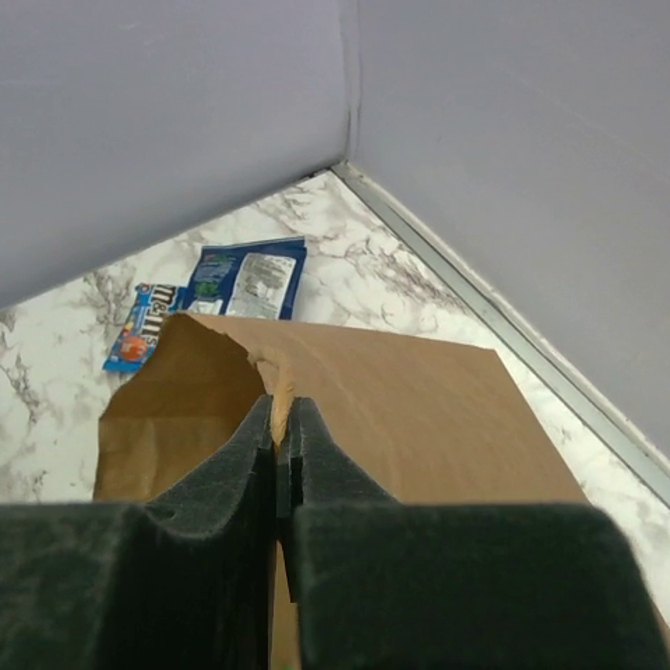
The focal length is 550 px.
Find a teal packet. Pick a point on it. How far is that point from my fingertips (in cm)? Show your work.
Where the fingertips would meet: at (284, 405), depth ≈ 14.9 cm
Teal packet: at (157, 300), depth ≈ 63.4 cm
Forward = object depth − fingertip depth = 63.4 − 14.9 = 48.5 cm
Right of the fingertips ≈ -16.9 cm
Down from the fingertips ≈ -6.1 cm
Total distance = √(forward² + right² + down²) = √(48.5² + (-16.9)² + (-6.1)²) = 51.7 cm
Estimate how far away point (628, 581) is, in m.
0.032
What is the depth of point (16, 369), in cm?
62.4
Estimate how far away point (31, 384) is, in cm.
60.9
